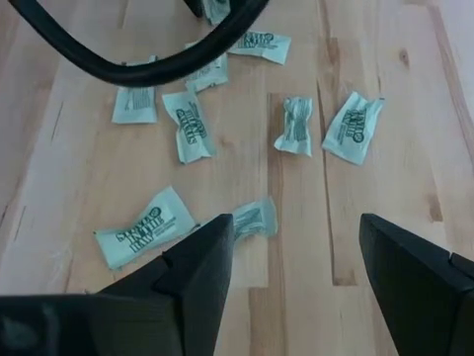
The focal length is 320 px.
Query: Which is safer from a crop that removes the bottom part of the photo, the pale green packet at (266,44) or the stray packet at (164,221)?
Result: The pale green packet
Query: Which way should the wrist shift in the image, right or left, to go from hovering above the stray packet at (164,221) to hovering above the pale green packet at (266,44)?
Result: Right
Query: To grab the stray packet at (164,221), should the gripper move toward the right or left side of the image?
Result: Left
Query: Sorting the pale green packet at (266,44) and the stray packet at (164,221) by pixel row counted from the top, largest first, which ends up first in the list: the pale green packet at (266,44) or the stray packet at (164,221)?
Result: The stray packet
